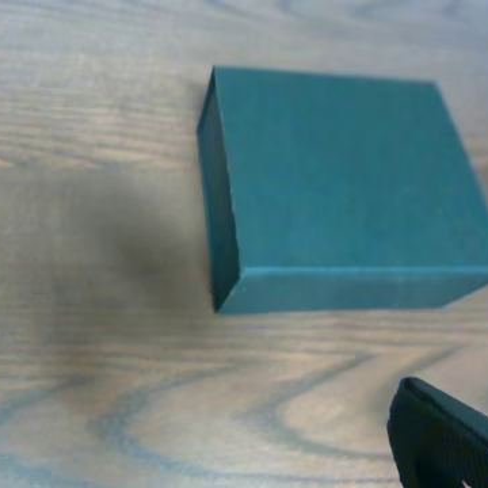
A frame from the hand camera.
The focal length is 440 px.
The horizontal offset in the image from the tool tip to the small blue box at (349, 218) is 0.114 meters right.
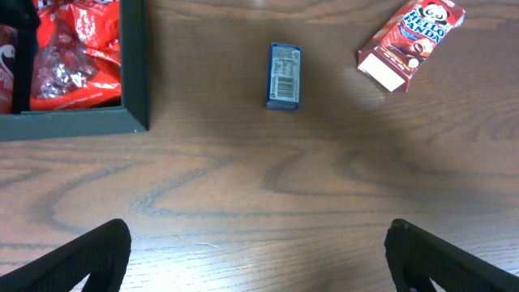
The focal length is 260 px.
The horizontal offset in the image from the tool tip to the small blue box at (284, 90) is 0.030 meters right.
